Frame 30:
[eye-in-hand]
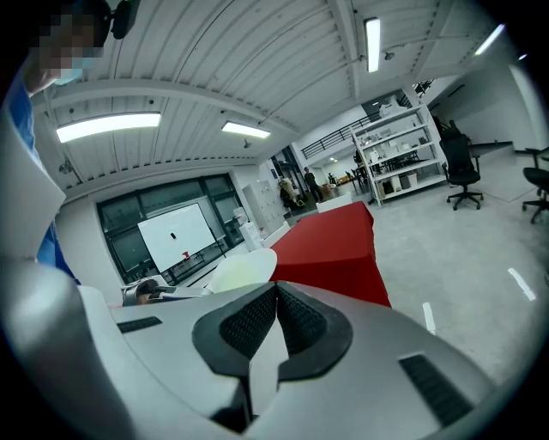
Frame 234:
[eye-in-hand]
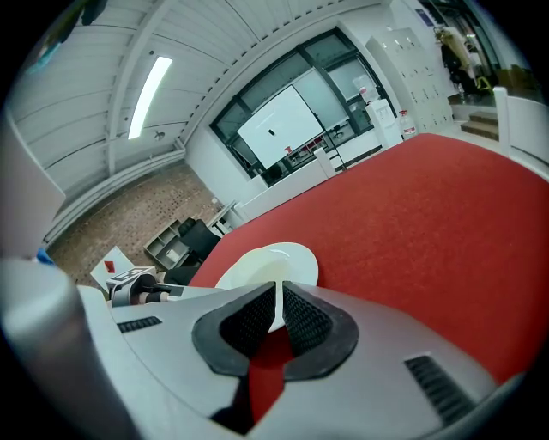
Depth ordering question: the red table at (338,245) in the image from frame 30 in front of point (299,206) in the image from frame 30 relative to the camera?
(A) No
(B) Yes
(B) Yes
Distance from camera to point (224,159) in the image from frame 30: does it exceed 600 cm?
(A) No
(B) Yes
(A) No
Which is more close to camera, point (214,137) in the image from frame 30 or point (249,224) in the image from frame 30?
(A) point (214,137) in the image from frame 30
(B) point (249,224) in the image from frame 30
(A) point (214,137) in the image from frame 30
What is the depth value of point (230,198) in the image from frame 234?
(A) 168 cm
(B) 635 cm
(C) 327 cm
(C) 327 cm
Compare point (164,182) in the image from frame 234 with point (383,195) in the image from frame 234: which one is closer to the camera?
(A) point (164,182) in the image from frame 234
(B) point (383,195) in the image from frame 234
(B) point (383,195) in the image from frame 234
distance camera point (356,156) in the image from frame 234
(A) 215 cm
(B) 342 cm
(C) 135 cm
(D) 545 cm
(A) 215 cm
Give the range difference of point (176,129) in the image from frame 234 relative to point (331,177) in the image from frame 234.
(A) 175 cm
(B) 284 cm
(A) 175 cm
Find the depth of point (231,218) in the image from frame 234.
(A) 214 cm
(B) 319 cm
(B) 319 cm
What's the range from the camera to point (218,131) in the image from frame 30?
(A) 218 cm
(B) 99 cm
(A) 218 cm
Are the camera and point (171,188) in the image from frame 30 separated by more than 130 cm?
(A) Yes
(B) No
(A) Yes
